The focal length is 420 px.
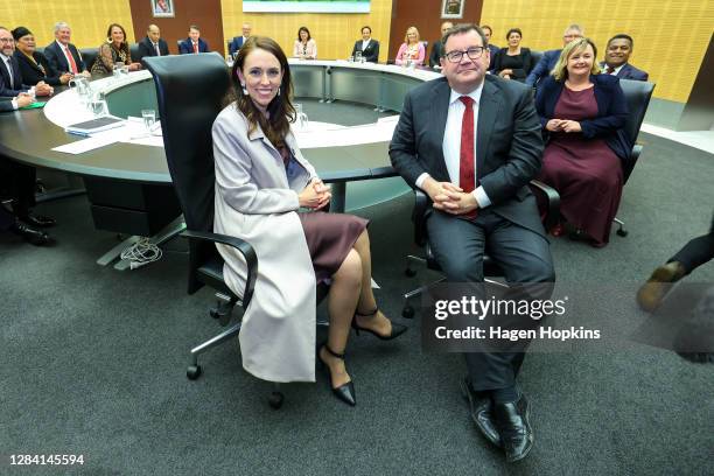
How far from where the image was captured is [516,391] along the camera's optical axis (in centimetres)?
145

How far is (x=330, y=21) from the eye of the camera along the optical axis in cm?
927

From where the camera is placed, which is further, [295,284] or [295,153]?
[295,153]

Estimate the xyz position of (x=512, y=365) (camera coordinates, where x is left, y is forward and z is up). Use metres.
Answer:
(-0.56, 1.51, -0.46)

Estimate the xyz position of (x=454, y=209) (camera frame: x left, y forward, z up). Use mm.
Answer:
(-395, 1712, 116)

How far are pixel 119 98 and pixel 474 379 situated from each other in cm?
409

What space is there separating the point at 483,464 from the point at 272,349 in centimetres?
78

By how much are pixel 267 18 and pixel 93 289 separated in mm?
8642

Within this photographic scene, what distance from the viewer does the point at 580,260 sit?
2.62m

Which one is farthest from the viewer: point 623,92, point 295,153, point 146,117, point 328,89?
point 328,89

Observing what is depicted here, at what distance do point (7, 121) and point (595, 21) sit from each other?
7.22 metres

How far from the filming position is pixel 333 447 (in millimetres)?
1420

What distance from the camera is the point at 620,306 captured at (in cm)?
220

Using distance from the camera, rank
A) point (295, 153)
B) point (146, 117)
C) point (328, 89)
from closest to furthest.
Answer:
point (295, 153)
point (146, 117)
point (328, 89)

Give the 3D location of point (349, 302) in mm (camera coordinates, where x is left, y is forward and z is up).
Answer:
(28, 1533, -235)

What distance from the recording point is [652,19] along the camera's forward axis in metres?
5.68

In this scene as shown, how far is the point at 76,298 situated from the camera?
212 centimetres

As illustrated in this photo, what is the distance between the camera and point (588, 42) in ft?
8.41

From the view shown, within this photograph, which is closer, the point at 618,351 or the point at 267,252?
the point at 267,252

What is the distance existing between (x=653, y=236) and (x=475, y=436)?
2.29m

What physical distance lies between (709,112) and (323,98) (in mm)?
5575

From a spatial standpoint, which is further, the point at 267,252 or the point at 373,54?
the point at 373,54

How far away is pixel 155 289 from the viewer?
7.26 ft
